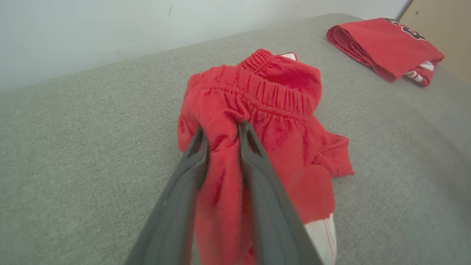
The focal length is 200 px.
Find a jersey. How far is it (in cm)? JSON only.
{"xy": [384, 44], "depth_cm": 32.8}
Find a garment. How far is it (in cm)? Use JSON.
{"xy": [270, 89], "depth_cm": 11.9}
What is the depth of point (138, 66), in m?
0.30
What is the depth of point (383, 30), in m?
0.35
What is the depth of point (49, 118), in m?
0.21
